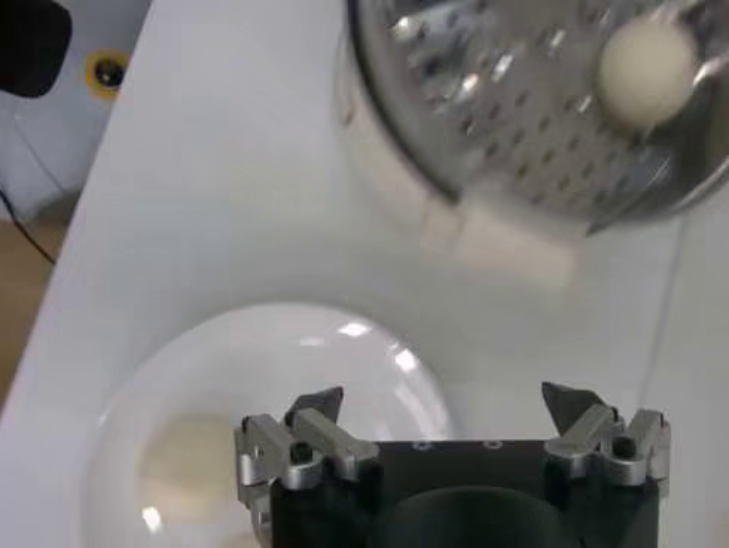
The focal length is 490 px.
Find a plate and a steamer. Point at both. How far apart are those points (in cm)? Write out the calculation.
Plate: at (264, 395), depth ≈ 43.1 cm
Steamer: at (540, 103), depth ≈ 36.0 cm
Difference in the image plane ≈ 32.4 cm
Depth difference = 43.1 − 36.0 = 7.1 cm
Total distance = √(difference in the image plane² + depth difference²) = √(32.4² + 7.1²) = 33.2 cm
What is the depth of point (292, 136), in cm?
44.7
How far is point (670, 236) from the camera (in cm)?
57.0
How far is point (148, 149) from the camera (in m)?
0.412
